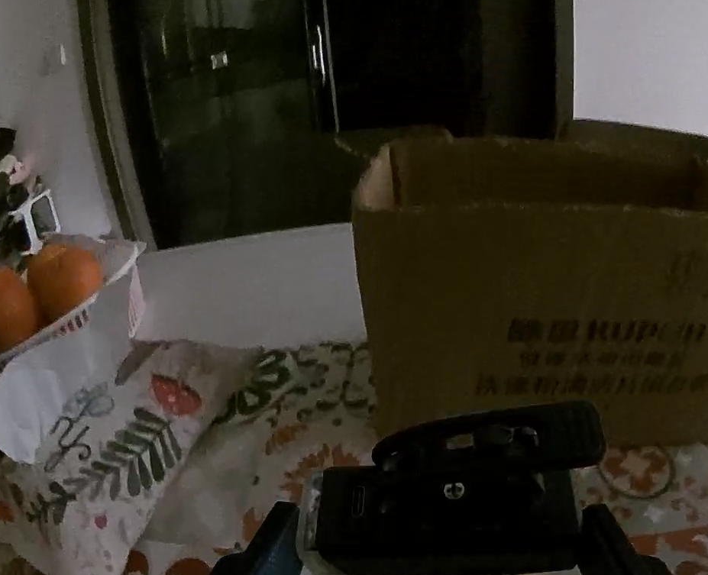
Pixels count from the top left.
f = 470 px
closer to viewer the surface at (287,36) vs the surface at (253,316): the surface at (253,316)
the surface at (66,229) distance from viewpoint: 164.6 centimetres
the surface at (489,560)/the surface at (412,299) farther from lens: the surface at (412,299)
distance from camera to the surface at (699,343): 18.7 centimetres
point-to-point distance the surface at (287,36)–the surface at (489,560): 157.9 centimetres
estimated depth of the surface at (602,198): 29.8 centimetres
straight-line distance the surface at (253,316) to the surface at (602,198): 32.4 centimetres
